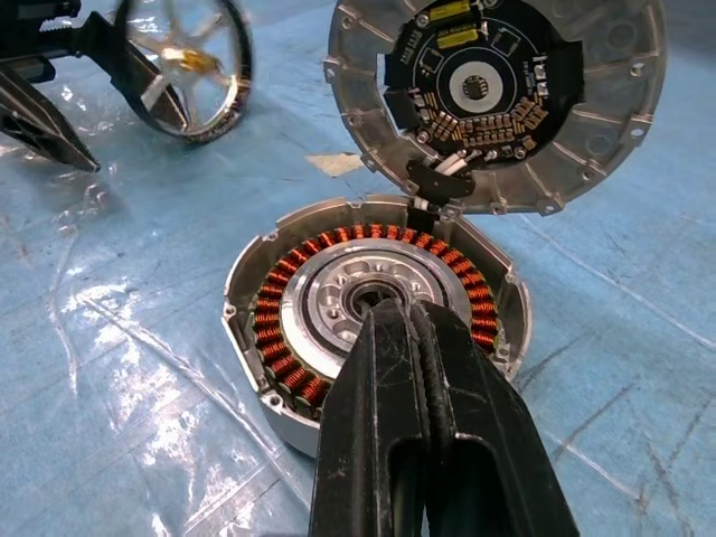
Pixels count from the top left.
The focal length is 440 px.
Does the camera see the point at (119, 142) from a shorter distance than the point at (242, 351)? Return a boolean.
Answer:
false
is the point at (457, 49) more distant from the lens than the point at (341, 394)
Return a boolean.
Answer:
true
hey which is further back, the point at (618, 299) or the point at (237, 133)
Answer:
the point at (237, 133)
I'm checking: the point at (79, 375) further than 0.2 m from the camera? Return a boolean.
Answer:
false
